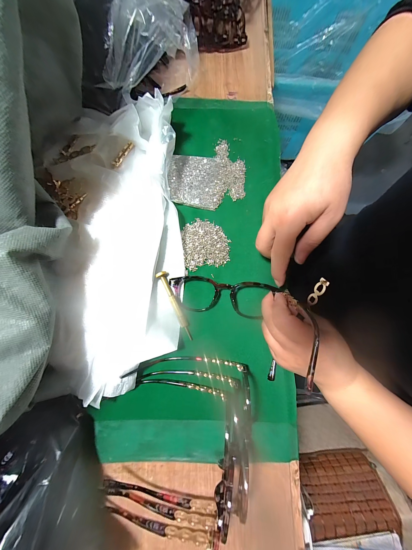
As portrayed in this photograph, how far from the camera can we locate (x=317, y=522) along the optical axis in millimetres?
529

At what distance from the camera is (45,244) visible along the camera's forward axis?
167 millimetres

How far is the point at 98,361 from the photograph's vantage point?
209 millimetres

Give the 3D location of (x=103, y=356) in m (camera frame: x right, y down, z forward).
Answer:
(-0.115, 0.092, 0.211)

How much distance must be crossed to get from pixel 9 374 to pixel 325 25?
4.504ft

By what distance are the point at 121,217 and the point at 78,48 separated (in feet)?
0.564

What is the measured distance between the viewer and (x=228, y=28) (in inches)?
13.16

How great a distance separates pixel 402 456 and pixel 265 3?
74.0 cm

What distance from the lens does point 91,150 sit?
256 millimetres

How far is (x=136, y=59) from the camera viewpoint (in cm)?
22.3

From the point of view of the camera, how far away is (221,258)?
0.260m

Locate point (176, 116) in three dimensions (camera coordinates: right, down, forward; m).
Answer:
(-0.049, -0.259, 0.306)

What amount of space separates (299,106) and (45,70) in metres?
0.735

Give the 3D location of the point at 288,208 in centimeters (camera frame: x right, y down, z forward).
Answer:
(8.0, -6.4, 18.1)

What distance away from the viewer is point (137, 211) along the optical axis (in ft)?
0.832

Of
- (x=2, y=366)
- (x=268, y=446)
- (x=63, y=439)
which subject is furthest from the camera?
(x=268, y=446)

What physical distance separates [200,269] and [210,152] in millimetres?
192

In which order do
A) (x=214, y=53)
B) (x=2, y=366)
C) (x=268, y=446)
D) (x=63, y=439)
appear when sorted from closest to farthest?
(x=2, y=366)
(x=63, y=439)
(x=268, y=446)
(x=214, y=53)

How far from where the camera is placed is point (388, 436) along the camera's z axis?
0.631ft

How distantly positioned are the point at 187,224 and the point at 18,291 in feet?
0.634

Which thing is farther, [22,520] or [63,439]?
[63,439]

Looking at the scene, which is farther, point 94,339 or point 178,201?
point 178,201

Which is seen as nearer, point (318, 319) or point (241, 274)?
point (318, 319)
